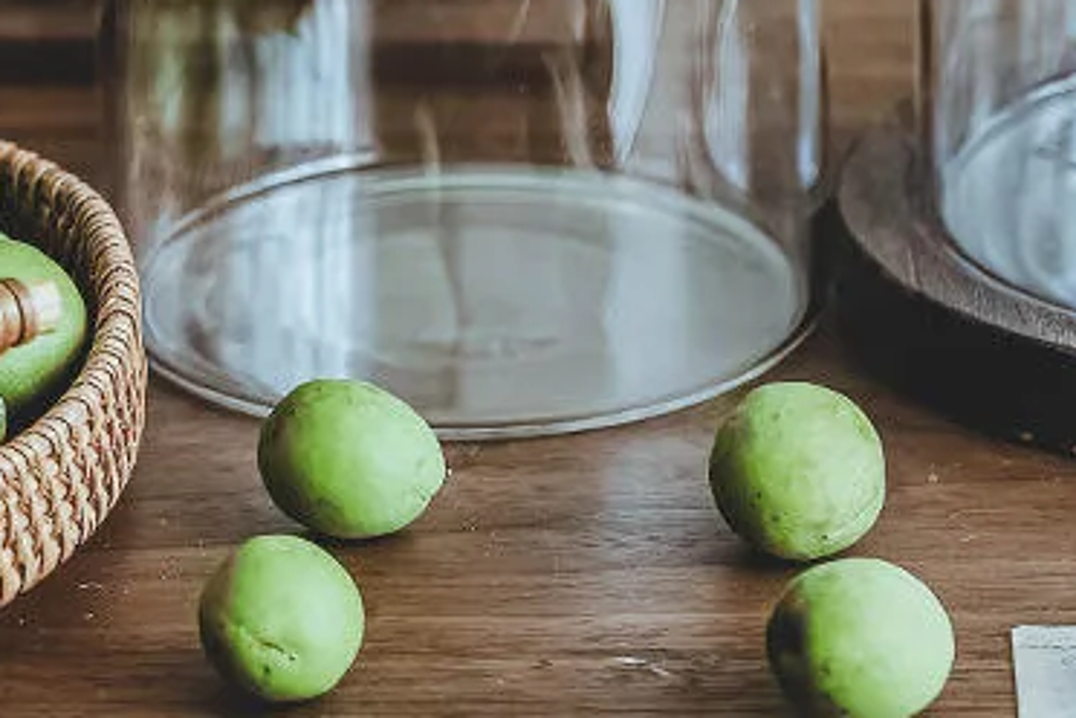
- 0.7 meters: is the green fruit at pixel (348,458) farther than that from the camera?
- yes
